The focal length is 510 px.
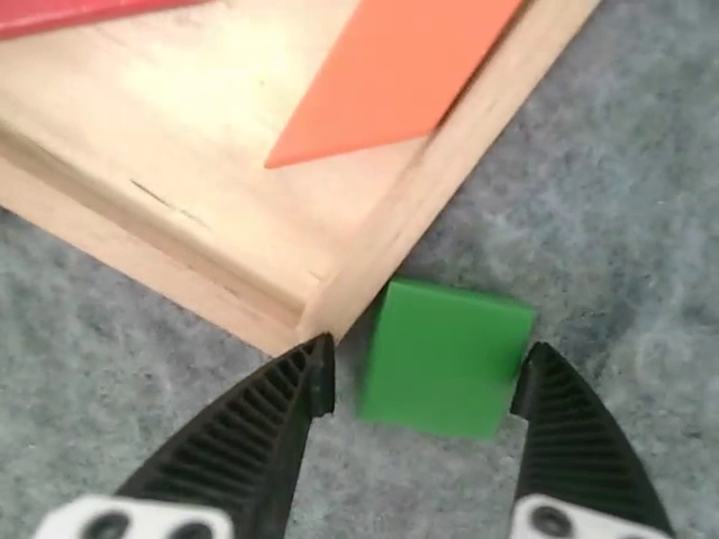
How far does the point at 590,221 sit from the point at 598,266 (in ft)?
0.039

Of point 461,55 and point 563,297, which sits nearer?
point 461,55

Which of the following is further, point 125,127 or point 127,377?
point 127,377

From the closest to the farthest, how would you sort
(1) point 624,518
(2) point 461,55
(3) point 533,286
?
1. (1) point 624,518
2. (2) point 461,55
3. (3) point 533,286

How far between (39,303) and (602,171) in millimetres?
142

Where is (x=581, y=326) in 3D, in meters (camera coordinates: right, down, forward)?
(0.059, 0.016, 0.133)

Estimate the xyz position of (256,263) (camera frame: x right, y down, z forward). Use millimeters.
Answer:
(-24, 0, 126)

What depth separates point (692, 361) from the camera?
0.136 metres

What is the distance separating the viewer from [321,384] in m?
0.114

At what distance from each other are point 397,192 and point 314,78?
3.1cm

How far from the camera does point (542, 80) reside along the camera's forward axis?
114mm

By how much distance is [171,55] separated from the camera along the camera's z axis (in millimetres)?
110

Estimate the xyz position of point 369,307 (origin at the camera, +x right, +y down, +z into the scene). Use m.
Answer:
(0.004, 0.011, 0.131)

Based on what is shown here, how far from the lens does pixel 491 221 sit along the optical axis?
0.124m

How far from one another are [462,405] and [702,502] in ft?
0.287

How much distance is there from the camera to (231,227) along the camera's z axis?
123 mm

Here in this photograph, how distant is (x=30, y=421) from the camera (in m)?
0.139

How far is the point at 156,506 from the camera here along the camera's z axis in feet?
0.244

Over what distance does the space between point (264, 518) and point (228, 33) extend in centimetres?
9.5

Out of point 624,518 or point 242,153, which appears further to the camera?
point 242,153

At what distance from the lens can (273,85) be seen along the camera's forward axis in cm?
11.2

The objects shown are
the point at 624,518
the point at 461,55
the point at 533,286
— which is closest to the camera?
the point at 624,518

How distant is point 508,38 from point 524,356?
7.2 centimetres
